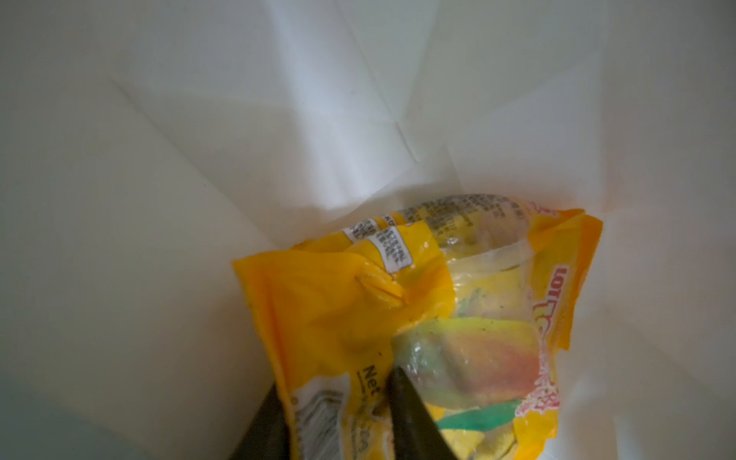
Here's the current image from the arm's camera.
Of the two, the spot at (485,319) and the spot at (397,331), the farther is the spot at (485,319).
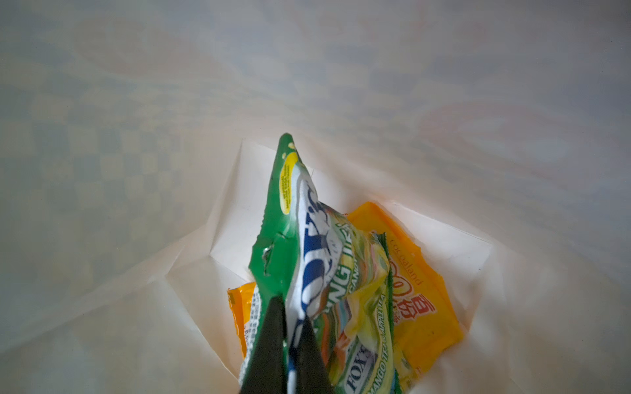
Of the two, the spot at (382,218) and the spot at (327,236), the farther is the spot at (382,218).
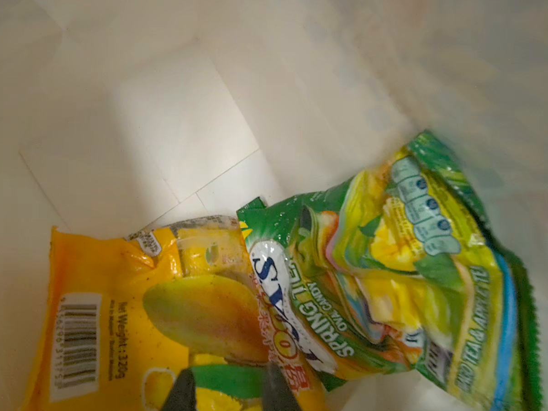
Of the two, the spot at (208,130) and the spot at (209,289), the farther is the spot at (208,130).
